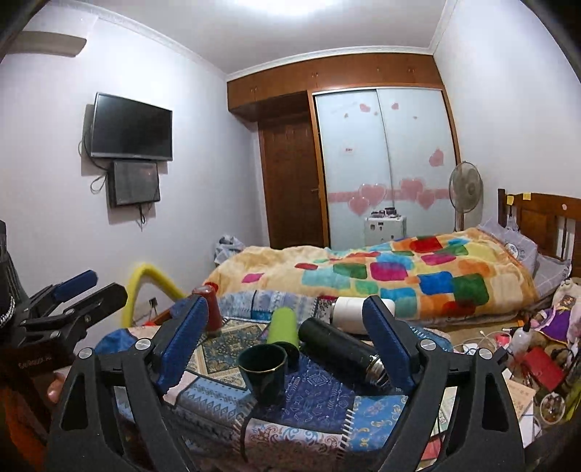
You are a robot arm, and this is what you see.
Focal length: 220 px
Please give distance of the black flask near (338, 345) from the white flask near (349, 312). 10.6cm
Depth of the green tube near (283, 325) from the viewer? 44.4cm
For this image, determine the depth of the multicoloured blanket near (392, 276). 83.7cm
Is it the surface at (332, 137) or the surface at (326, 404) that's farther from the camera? the surface at (332, 137)
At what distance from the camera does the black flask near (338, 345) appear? 35.5cm
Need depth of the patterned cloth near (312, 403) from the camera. 28.3cm
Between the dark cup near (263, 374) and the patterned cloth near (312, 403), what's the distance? 10.7cm
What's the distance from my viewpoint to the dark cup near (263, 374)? 26.3cm
